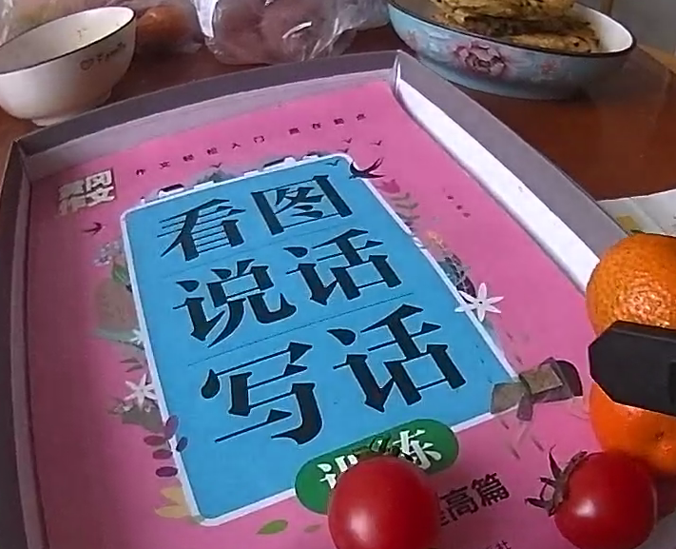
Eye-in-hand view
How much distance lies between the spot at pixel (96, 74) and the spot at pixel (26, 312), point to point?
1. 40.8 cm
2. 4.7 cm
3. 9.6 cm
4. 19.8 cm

4. 19.8 cm

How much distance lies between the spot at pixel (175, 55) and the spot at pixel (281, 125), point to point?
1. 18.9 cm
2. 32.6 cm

1. 18.9 cm

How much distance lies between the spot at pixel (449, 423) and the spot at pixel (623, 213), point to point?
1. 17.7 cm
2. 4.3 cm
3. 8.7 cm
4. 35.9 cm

1. 17.7 cm

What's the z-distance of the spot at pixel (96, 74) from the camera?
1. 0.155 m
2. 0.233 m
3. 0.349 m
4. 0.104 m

3. 0.349 m

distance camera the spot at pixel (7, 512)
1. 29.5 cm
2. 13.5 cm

2. 13.5 cm

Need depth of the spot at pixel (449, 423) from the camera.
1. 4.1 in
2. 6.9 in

2. 6.9 in

